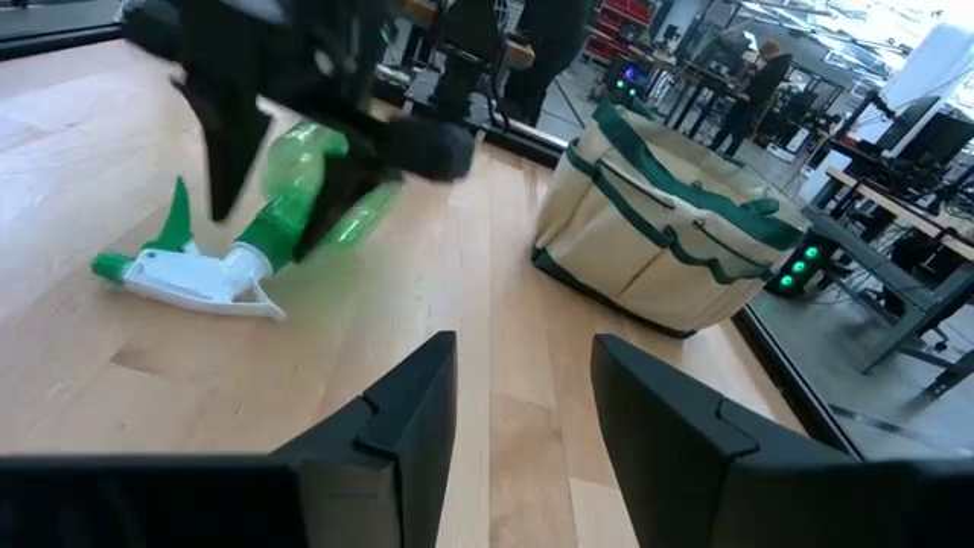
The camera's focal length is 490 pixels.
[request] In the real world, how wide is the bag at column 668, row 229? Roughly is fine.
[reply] 197 mm
